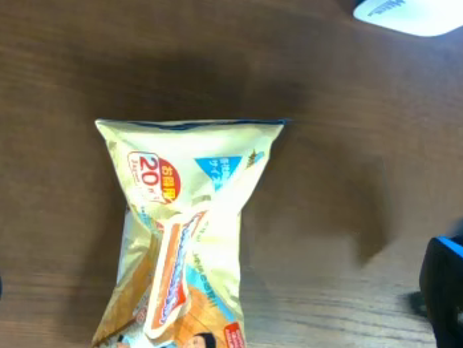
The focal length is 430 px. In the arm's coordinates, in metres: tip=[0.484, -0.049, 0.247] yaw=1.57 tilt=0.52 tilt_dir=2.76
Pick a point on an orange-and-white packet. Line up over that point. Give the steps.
Orange-and-white packet: at (190, 164)
Where the gripper would land: (153, 172)
Error right in the picture ≈ 0.023 m
Error up in the picture ≈ 0.005 m
Picture right, in the arm's axes = (cos(yaw), sin(yaw)) = (cos(1.57), sin(1.57)) = (0.001, 1.000)
Picture up, in the arm's axes = (-sin(yaw), cos(yaw)) = (-1.000, 0.001)
Move = error right × picture right + error up × picture up = 0.023 × (0.001, 1.000) + 0.005 × (-1.000, 0.001) = (-0.005, 0.023) m
Goal = tip + move = (0.484, -0.049) + (-0.005, 0.023) = (0.479, -0.026) m
Distance to move = √((-0.005)² + 0.023²) = 0.024 m
Already lined up (within 0.02 m)? 0.024 ≥ 0.02, so no
